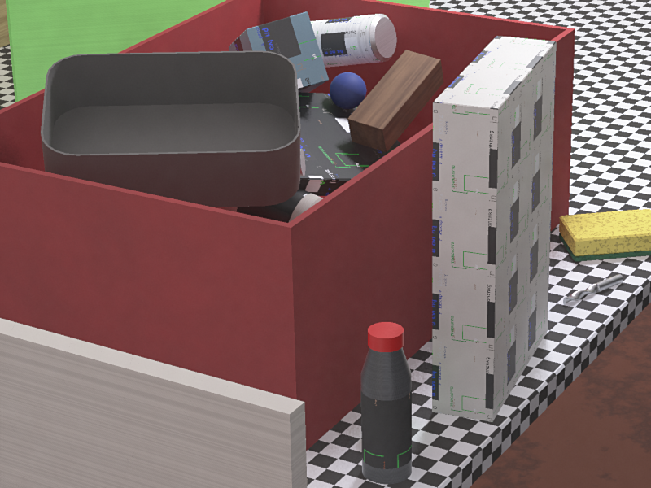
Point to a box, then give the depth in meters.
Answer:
(491, 224), 1.584 meters

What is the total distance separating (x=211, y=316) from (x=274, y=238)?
111mm

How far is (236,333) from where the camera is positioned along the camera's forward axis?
5.237 feet

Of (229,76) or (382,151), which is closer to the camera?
(229,76)

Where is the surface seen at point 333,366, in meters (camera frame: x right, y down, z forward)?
(0.007, 0.109, 1.639)

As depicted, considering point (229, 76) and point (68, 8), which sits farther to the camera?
point (68, 8)

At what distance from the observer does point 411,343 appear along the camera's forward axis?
1.776 metres

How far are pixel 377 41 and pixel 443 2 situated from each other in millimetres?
842

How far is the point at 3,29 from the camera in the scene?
2.688 meters

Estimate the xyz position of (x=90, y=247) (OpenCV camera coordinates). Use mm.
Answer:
(-209, 3, 1645)

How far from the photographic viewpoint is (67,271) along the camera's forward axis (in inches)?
65.76

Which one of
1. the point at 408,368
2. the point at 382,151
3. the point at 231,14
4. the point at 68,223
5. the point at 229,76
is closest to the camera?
the point at 408,368

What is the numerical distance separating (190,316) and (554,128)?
561mm

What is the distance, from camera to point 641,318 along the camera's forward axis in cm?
325.1

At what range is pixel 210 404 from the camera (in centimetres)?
132.2

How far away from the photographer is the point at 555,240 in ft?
6.638

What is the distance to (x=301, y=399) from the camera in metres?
1.597

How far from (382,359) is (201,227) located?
19.3 cm

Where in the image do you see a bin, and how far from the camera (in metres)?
(176, 121), 1.825 metres
